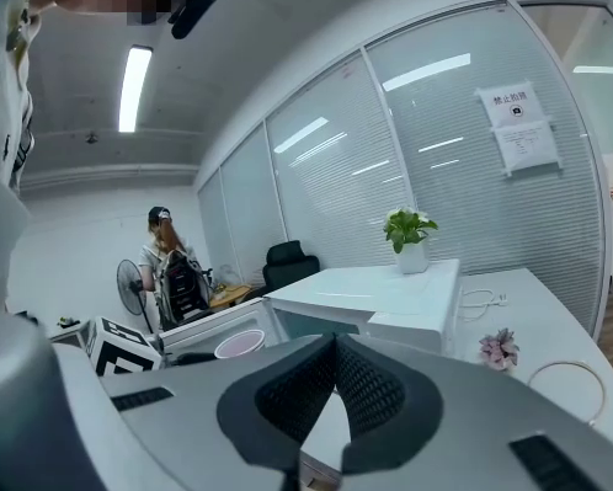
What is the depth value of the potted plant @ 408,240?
Roughly 1.1 feet.
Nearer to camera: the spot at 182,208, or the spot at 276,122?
The spot at 276,122 is nearer the lens.
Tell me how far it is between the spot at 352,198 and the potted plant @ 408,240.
I'd say 3.2 feet.
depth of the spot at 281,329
1.7 feet.
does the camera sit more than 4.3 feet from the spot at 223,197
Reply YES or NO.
YES
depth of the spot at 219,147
Depth: 7.7 feet.
